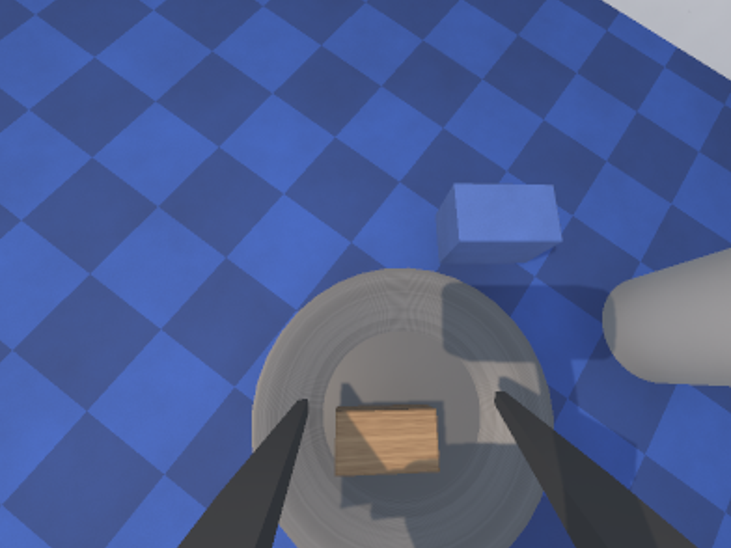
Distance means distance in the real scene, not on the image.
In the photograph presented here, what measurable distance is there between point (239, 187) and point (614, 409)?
0.273 metres

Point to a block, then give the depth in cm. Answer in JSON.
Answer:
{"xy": [386, 440], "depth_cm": 17.1}

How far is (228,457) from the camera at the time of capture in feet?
0.636

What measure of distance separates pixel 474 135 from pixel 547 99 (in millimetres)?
68

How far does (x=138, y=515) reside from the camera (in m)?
0.185

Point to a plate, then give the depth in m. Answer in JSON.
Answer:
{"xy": [405, 364], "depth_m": 0.208}

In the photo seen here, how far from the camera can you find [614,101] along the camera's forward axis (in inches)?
10.67

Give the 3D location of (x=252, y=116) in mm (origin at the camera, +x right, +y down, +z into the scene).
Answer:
(-76, -108, 250)

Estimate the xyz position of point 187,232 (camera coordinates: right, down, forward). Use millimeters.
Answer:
(-110, -26, 226)

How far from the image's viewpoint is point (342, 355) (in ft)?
0.677

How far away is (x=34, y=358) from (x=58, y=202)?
0.309ft

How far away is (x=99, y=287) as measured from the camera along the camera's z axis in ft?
0.702

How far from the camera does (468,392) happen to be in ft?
0.674

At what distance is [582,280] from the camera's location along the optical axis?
23.2 cm

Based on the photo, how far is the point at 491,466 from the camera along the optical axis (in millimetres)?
191
